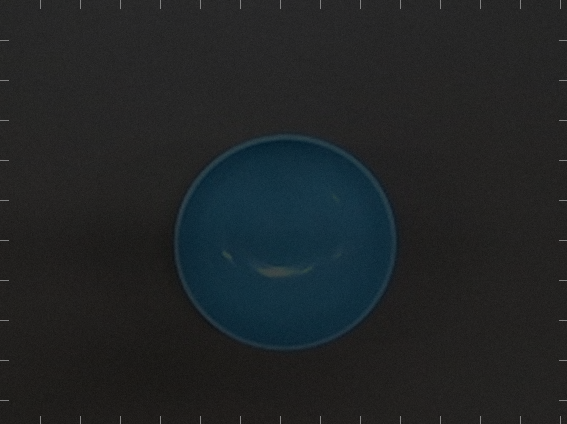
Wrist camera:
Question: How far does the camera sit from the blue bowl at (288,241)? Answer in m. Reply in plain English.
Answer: About 0.552 meters.

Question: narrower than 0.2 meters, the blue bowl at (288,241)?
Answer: Yes

